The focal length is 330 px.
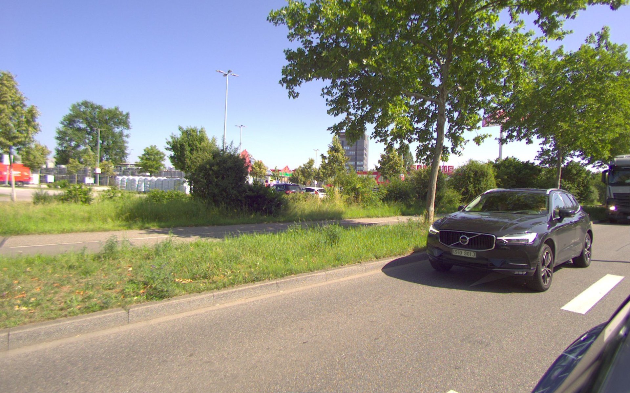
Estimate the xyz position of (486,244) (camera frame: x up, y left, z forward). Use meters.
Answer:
(-0.81, -2.86, 5.30)

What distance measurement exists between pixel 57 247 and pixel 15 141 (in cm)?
1150

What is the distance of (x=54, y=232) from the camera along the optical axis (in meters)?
9.55

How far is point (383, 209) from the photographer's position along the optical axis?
20.1m

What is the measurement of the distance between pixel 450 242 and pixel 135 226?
991cm

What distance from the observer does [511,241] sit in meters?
4.97

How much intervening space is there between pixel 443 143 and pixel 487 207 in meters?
6.38

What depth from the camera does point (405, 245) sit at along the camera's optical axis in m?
7.40

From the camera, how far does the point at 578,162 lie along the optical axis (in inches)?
1933

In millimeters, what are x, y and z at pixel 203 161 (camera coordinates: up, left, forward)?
(1374, 4839, 14747)

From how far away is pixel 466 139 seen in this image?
12825mm

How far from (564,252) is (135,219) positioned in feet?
41.0

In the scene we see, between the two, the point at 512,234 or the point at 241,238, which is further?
the point at 241,238

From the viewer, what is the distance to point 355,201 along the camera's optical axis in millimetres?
19815

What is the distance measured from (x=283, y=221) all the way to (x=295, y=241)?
6528mm

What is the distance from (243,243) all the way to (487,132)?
34.4ft

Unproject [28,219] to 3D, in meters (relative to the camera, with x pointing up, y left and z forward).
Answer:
(-0.77, 8.46, 9.76)

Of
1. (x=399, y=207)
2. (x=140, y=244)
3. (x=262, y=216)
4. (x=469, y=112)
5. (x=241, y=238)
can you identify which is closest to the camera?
(x=140, y=244)

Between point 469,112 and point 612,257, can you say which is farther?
point 469,112

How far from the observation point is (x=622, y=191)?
18072 millimetres

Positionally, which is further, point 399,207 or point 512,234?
point 399,207

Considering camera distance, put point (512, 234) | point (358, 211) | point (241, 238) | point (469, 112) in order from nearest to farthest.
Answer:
point (512, 234)
point (241, 238)
point (469, 112)
point (358, 211)

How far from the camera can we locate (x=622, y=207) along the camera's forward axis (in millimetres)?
18048
